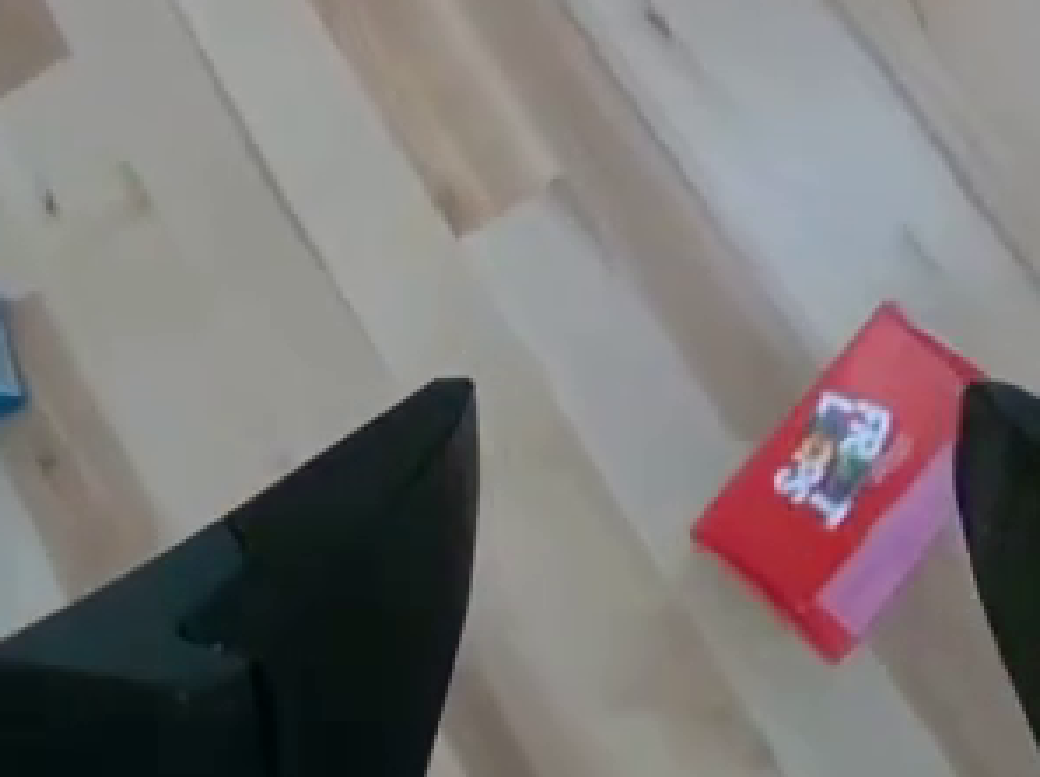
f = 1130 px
Is the width of the red cereal box at [828, 516] above 0.09 meters?

no

Whats the length of the red cereal box at [828, 516]
In metres, please. Digits only.

0.069

In this picture, how far from the camera is the red cereal box at [828, 516] in metres? Digits only.

0.252

